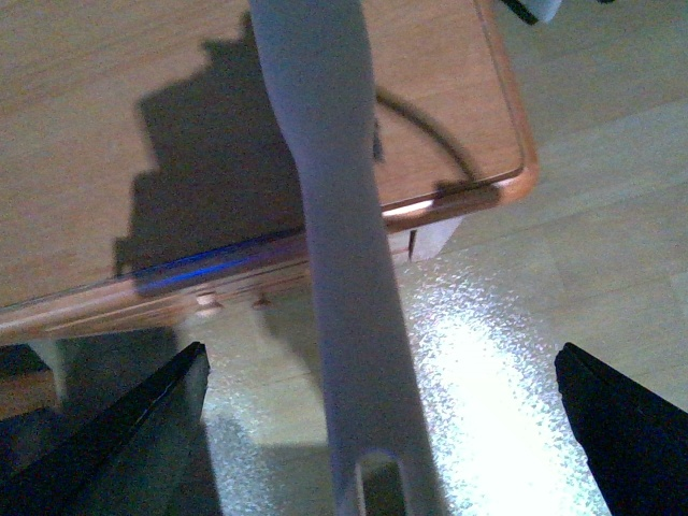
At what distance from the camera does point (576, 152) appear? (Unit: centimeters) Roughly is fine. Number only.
67
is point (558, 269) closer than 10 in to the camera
No.
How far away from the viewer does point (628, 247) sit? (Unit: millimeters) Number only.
645
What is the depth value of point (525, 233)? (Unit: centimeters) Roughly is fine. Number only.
67
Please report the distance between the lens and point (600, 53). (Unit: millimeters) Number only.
685
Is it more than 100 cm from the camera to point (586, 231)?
No.
